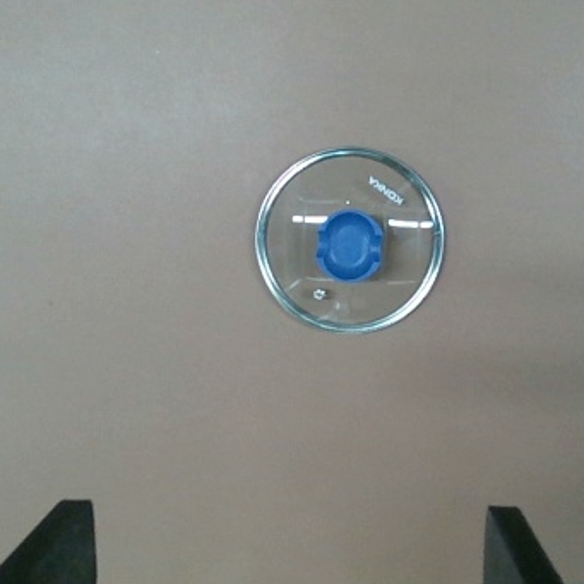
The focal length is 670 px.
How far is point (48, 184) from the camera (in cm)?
61.9
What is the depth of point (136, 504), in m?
0.672
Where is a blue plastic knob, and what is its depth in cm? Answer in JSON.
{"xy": [350, 244], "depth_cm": 55.6}
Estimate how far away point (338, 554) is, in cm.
67.4
